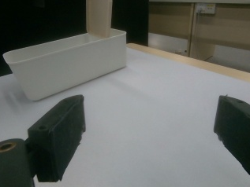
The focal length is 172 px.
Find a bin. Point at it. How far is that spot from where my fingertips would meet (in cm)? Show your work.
Where the fingertips would meet: pixel (147, 102), depth ≈ 11.2 cm
Bin: pixel (65, 63), depth ≈ 37.2 cm
Forward = object depth - fingertip depth = 37.2 - 11.2 = 26.0 cm
Right of the fingertips ≈ -15.6 cm
Down from the fingertips ≈ -6.9 cm
Distance = √(forward² + right² + down²) = √(26.0² + (-15.6)² + (-6.9)²) = 31.1 cm
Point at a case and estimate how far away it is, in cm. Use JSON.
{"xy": [99, 16], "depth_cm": 41.5}
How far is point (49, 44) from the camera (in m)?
0.420
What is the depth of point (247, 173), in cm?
20.3
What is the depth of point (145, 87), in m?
0.390
